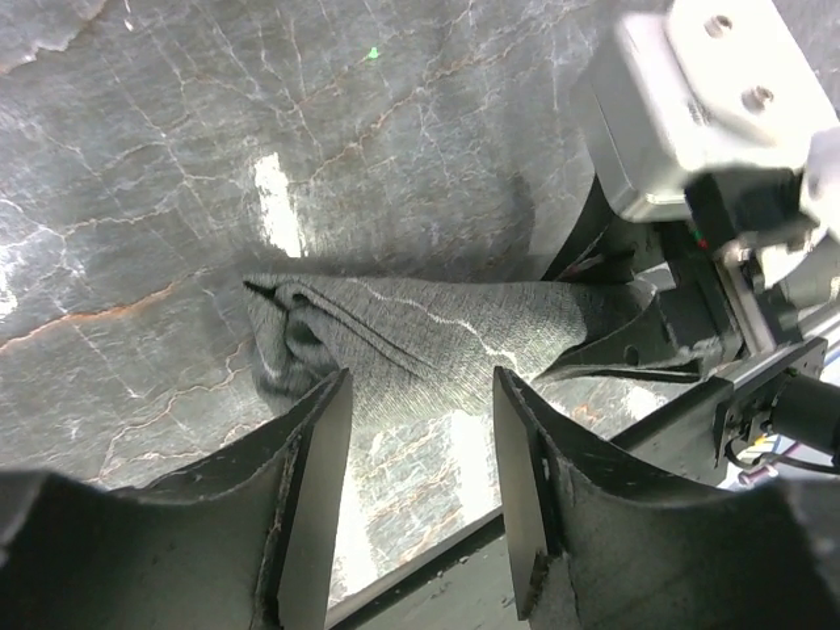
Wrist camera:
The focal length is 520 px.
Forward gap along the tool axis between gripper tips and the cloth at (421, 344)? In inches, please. Looks like 1.2 inches.
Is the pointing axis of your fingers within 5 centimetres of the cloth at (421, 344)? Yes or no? Yes
